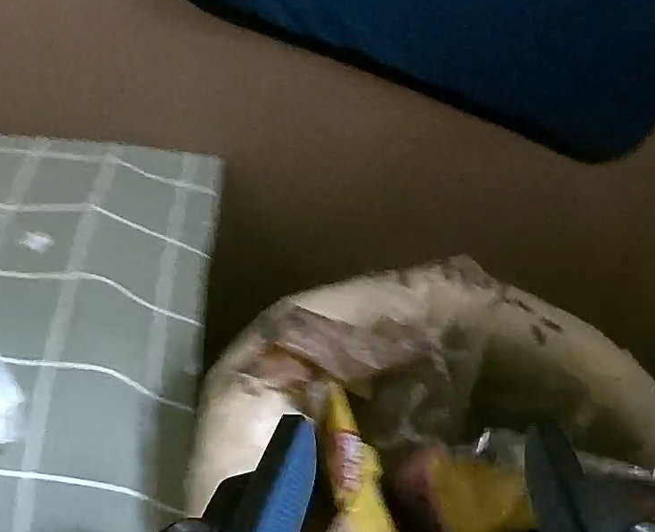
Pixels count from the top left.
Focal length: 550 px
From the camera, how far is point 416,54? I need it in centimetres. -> Approximately 30.4 cm.
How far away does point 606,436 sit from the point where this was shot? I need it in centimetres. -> Approximately 23.8 cm.
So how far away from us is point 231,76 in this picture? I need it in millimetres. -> Approximately 306 mm.
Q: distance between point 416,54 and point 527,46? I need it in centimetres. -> Approximately 7.2 cm.
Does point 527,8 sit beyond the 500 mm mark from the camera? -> No.
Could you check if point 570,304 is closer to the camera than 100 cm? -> Yes.
